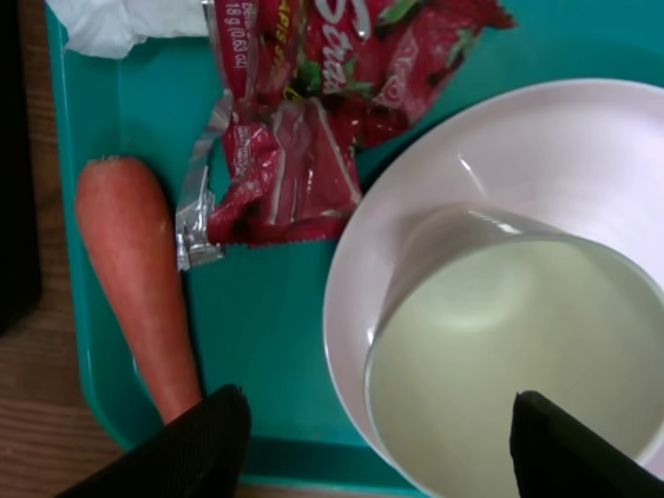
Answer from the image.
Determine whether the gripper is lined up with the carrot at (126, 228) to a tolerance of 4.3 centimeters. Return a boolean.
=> False
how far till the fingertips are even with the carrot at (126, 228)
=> Approx. 3.2 inches.
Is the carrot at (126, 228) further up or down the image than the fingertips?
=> Up.
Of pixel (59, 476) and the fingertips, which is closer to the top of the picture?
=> The fingertips.
